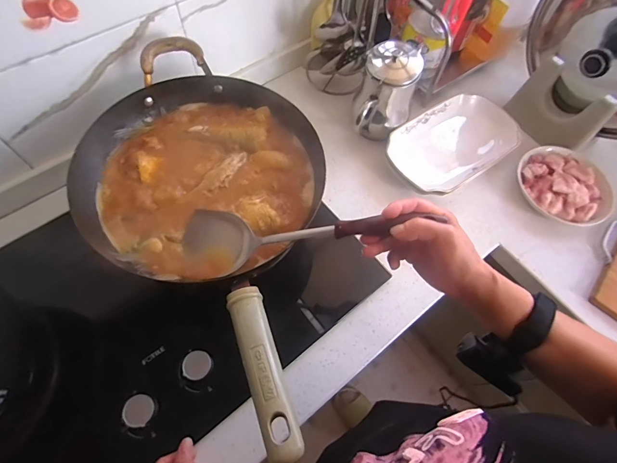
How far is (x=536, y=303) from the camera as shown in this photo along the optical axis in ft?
1.19

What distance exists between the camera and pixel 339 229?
0.41 meters

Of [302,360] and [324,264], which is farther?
[324,264]

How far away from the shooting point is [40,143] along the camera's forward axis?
1.875 feet

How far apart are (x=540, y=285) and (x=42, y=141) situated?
2.846ft

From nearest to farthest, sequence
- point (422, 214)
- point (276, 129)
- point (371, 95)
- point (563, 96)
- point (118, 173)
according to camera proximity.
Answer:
point (422, 214) < point (118, 173) < point (276, 129) < point (371, 95) < point (563, 96)

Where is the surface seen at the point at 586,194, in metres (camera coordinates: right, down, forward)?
(0.508, -0.067, 0.643)

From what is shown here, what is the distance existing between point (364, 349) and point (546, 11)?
765mm

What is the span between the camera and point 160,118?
1.848 feet

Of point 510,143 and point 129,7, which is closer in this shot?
point 129,7

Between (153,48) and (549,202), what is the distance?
2.397 ft

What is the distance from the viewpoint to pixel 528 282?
2.040ft

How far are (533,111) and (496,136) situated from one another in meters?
0.13

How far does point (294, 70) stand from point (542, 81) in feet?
1.66

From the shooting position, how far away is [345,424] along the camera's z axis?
1.16 metres

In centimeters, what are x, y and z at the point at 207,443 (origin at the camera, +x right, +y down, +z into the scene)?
(-13.8, 29.0, 48.2)

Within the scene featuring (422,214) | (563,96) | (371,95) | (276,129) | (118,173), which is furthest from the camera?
(563,96)

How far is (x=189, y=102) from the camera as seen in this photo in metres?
0.58

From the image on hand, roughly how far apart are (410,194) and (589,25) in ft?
1.51

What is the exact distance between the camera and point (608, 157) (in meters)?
0.72

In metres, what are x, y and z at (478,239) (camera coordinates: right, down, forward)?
(0.315, 0.015, 0.652)

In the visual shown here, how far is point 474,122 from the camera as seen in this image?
2.353ft

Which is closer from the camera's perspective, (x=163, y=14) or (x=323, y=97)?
(x=163, y=14)
